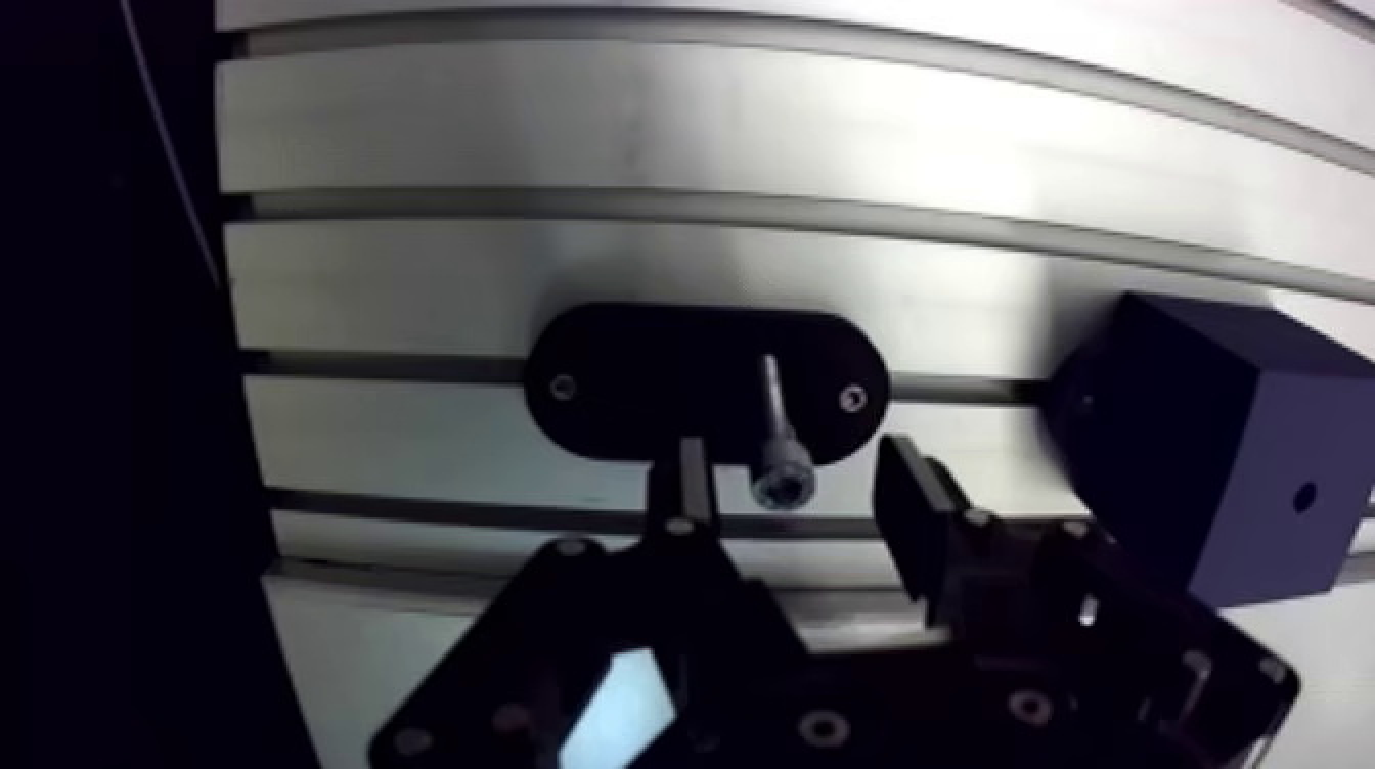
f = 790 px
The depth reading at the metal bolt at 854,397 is 0.219 m.
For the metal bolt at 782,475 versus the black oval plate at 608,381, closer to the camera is the metal bolt.
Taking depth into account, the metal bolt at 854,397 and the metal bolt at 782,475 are 0.056 m apart.
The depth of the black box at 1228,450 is 0.164 m.
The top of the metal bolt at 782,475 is 0.060 m above the table.
